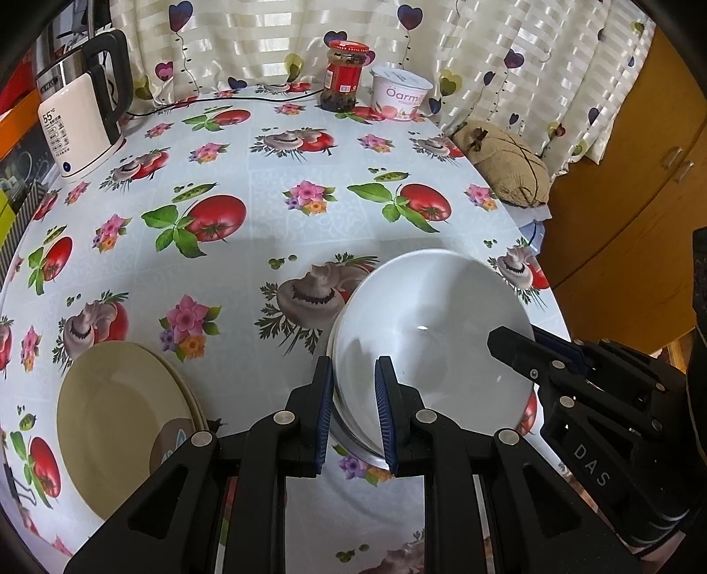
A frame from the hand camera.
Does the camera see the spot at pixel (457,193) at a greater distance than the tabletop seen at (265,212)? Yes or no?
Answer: yes
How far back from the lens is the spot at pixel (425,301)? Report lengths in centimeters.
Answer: around 16.0 centimeters
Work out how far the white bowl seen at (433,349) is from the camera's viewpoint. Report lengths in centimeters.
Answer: around 16.8 centimeters
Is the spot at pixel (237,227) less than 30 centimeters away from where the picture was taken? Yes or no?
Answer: yes
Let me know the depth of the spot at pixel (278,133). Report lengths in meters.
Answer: around 0.339 meters
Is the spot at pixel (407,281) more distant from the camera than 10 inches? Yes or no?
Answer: no
